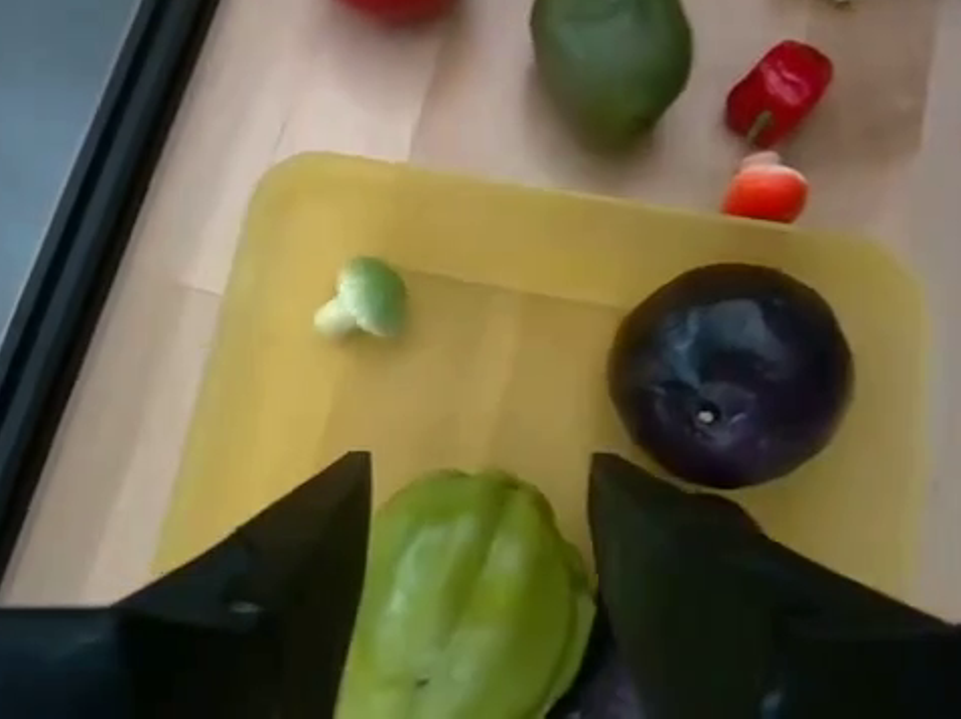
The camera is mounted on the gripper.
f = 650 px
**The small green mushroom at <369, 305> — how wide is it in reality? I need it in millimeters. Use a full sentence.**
The physical width of the small green mushroom at <369, 305> comes out to 26 mm.

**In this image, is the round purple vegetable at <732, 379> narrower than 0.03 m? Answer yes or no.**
no

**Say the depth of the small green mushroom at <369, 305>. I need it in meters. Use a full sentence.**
The small green mushroom at <369, 305> appears at a camera distance of 0.229 m.

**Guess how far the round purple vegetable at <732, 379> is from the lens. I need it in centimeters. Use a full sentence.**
The round purple vegetable at <732, 379> has a depth from the camera of 17.8 cm.

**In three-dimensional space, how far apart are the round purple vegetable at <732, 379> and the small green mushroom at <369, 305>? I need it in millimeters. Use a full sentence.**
The round purple vegetable at <732, 379> and the small green mushroom at <369, 305> sit about 118 mm from each other.

